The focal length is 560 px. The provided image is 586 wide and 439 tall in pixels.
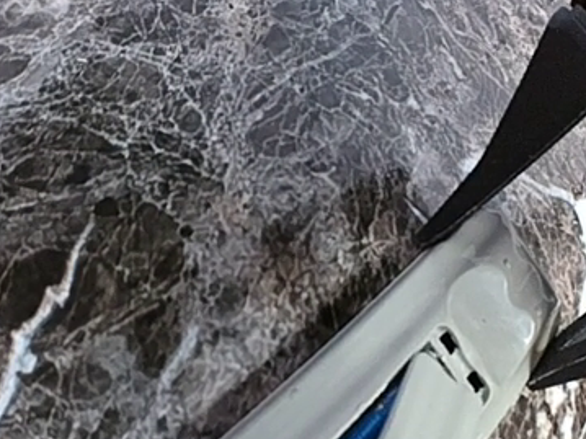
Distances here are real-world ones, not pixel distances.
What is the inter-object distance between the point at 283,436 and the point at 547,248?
0.451 ft

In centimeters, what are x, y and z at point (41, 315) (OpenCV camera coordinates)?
(-5.6, 2.1, 11.5)

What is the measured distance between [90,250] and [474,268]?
100 mm

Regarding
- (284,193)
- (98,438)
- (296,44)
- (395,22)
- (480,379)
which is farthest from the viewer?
(395,22)

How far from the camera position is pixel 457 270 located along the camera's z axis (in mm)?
147

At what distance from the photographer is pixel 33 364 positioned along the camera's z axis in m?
0.110

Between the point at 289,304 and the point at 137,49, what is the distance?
85 millimetres

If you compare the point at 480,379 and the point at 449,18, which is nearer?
the point at 480,379

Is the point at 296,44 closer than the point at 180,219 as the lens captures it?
No

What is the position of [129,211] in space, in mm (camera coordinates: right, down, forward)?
(-40, -2, 134)

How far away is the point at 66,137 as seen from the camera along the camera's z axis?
0.135m

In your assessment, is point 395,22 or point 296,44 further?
point 395,22

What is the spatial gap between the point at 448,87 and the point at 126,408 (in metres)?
0.162

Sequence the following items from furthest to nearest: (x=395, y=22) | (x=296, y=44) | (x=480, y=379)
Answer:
(x=395, y=22)
(x=296, y=44)
(x=480, y=379)

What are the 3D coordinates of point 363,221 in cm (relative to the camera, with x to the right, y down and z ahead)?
(2.1, 0.0, 16.4)

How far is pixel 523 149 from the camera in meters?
0.129

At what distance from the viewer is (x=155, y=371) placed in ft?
0.400

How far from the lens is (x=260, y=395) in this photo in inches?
5.13

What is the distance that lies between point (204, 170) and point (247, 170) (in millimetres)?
12

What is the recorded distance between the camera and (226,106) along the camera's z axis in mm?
159

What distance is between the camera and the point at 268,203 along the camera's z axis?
5.99 inches

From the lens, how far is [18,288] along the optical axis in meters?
0.116
